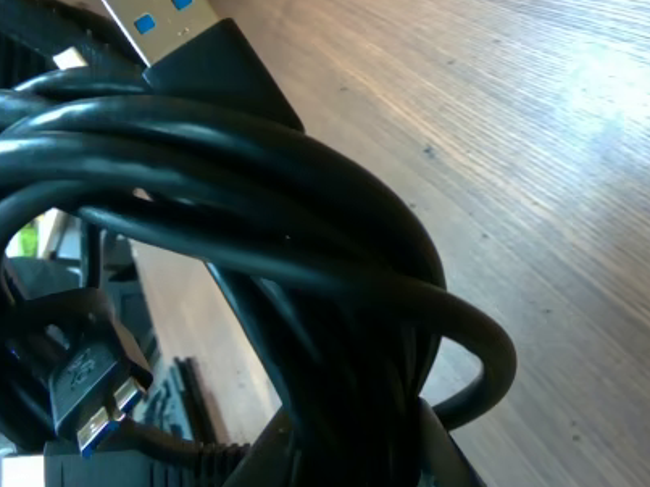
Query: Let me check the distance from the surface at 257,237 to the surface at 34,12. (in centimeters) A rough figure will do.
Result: Approximately 11 cm
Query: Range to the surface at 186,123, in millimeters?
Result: Approximately 77 mm
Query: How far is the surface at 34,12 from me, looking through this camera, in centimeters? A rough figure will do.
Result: Approximately 14 cm
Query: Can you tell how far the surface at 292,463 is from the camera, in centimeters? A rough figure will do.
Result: Approximately 7 cm
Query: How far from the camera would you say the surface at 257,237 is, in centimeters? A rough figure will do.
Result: Approximately 8 cm
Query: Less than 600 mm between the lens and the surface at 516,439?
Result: Yes
